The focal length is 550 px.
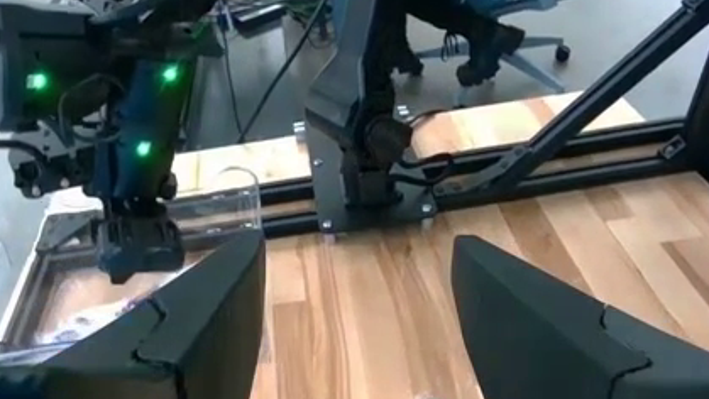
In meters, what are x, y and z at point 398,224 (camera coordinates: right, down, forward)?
(0.046, 0.025, 0.591)

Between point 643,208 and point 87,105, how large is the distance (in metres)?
0.543

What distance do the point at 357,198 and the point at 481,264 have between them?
1.642 ft

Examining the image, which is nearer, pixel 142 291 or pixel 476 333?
pixel 476 333

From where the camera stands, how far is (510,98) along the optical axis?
222.7cm

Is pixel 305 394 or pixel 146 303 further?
pixel 305 394

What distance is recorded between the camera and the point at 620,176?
0.622 meters

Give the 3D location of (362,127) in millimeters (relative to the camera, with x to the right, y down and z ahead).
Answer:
(7, -69, 523)

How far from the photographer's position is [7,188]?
2.125 meters

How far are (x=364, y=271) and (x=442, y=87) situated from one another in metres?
1.904

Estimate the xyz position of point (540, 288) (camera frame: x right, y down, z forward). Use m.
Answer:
(0.027, 0.013, 0.083)

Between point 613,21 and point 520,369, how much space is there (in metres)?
2.899

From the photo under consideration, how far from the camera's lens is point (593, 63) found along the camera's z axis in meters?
2.326

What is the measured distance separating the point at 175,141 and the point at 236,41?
2.492 metres

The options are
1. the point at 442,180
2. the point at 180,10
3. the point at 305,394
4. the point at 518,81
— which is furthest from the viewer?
the point at 518,81

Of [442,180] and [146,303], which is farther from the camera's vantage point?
[442,180]

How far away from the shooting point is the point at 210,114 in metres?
2.207

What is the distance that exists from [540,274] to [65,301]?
575 millimetres

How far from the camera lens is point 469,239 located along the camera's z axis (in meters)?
0.104

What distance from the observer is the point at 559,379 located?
0.072 m

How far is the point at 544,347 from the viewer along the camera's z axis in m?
0.075

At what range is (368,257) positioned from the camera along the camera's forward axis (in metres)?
0.574

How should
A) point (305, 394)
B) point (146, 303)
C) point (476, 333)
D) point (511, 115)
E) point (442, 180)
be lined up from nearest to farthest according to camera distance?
point (146, 303), point (476, 333), point (305, 394), point (442, 180), point (511, 115)
